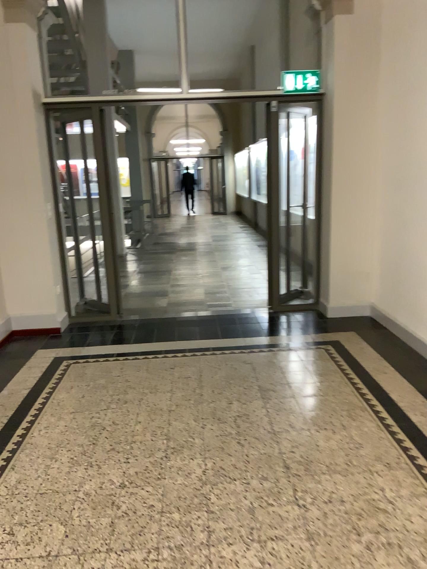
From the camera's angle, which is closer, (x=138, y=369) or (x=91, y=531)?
(x=91, y=531)

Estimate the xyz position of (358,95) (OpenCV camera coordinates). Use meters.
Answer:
(1.31, -1.71, 4.33)

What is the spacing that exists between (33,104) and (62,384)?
2.59m

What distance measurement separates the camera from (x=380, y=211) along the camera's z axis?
4.50m

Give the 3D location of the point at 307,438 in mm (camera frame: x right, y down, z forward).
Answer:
(510, 855, 2611)

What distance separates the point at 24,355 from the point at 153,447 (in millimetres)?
1970

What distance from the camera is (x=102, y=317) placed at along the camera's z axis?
16.1 feet

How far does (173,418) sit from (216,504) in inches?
32.3

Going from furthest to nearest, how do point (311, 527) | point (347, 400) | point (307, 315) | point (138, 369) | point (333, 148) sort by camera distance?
point (307, 315) > point (333, 148) > point (138, 369) > point (347, 400) > point (311, 527)

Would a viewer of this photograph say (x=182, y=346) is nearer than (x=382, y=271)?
Yes

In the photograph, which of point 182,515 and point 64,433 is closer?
point 182,515

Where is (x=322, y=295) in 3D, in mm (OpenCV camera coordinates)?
(1113, 132, 4879)

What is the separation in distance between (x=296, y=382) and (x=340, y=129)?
8.03 feet

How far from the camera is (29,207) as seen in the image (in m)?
4.39

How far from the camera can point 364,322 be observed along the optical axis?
457 centimetres

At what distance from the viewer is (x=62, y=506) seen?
2.14 meters

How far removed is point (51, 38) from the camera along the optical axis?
14.4 ft

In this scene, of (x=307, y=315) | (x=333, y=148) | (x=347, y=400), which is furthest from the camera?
(x=307, y=315)

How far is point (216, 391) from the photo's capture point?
3.22 meters

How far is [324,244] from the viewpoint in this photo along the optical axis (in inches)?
186

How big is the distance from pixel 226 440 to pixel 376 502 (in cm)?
84

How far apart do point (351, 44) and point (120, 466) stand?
3951 millimetres

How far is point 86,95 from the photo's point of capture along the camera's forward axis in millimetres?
4523
